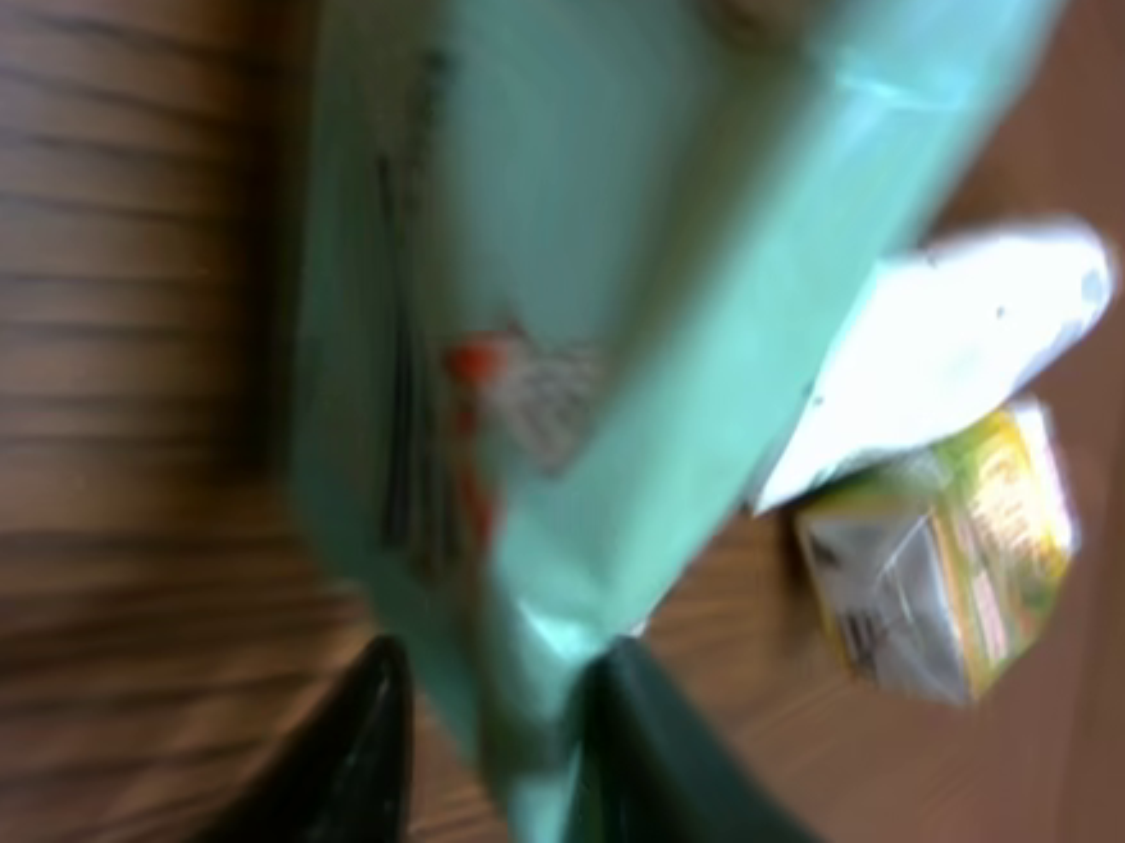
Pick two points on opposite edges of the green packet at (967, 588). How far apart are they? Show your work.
Physical size ≈ 6.1 cm
Edge pixels: (906, 456), (1006, 670)
Size in the image = √((1006 − 906)² + (670 − 456)²) = 236 px
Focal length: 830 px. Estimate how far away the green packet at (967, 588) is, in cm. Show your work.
Distance = focal length × physical size ÷ size in the image = 830 × 6.1 ÷ 236 = 21.5 cm
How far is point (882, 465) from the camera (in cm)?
23.4
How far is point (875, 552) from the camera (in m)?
0.218
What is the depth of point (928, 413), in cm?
23.9
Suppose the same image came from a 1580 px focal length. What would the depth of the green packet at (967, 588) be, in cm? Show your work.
Distance = focal length × physical size ÷ size in the image = 1580 × 6.1 ÷ 236 = 40.8 cm
